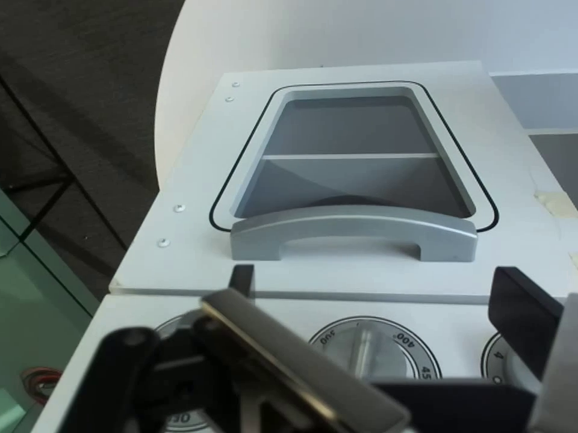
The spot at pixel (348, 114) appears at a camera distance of 400 millimetres.
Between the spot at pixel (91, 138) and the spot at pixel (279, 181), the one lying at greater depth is the spot at pixel (91, 138).
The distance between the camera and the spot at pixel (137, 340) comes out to 100 millimetres.
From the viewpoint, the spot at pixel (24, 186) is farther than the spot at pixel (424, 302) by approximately 1364 millimetres.
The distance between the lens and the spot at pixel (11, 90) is 1349 millimetres.
